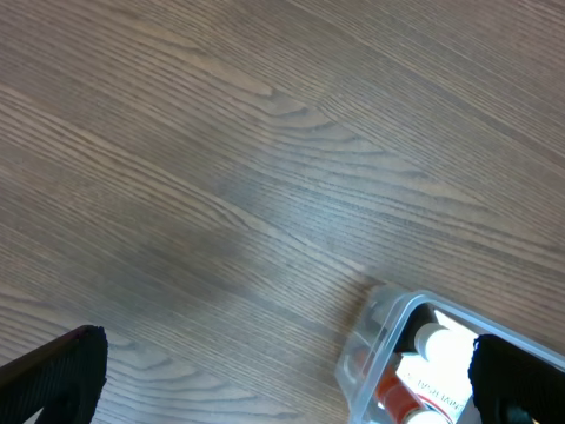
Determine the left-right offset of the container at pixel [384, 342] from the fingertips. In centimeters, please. right 7.7 cm
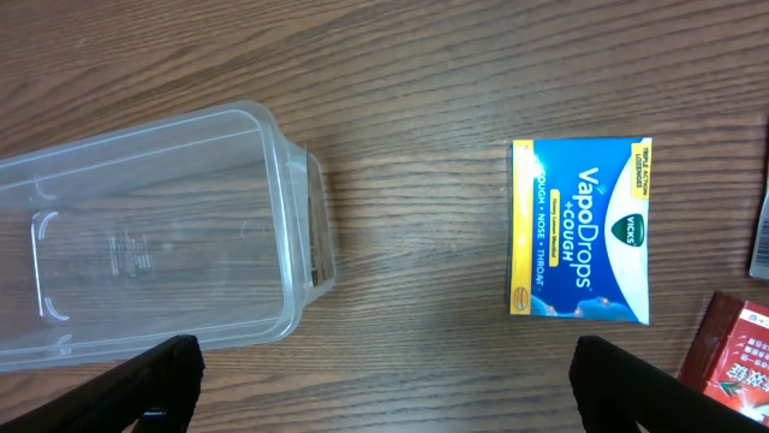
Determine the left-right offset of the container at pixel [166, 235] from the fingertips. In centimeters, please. left 18.9 cm
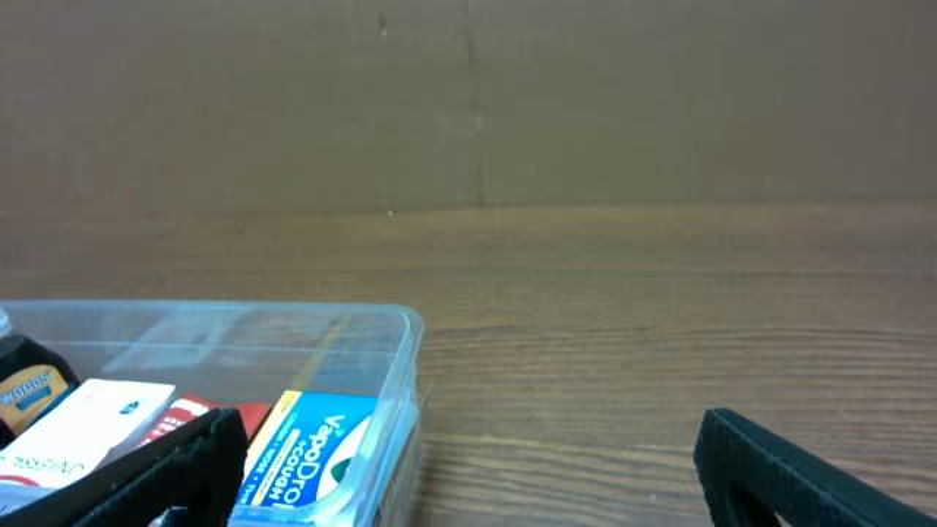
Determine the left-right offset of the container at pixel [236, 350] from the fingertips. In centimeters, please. left 15.3 cm
